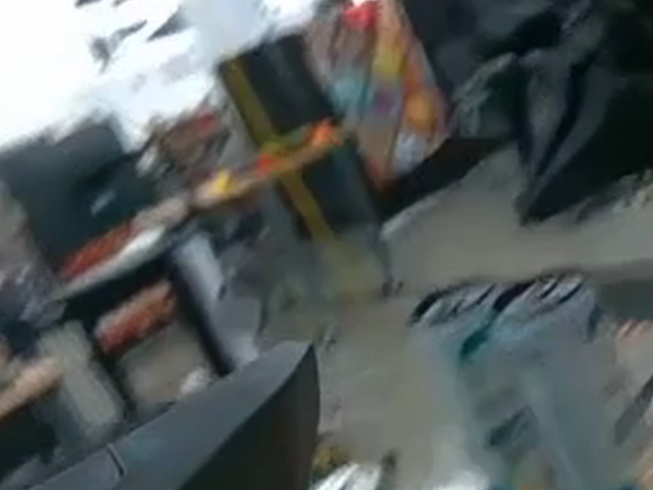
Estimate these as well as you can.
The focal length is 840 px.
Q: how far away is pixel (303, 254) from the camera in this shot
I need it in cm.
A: 463.3 cm, roughly.
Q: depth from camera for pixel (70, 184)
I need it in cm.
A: Approximately 333.0 cm.
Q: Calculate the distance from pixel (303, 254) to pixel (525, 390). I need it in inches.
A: About 166.5 in, straight-line.
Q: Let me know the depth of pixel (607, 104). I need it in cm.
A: Estimated at 35.9 cm.
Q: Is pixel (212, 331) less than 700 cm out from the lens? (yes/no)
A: Yes.
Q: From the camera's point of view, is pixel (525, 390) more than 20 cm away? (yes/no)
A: Yes.
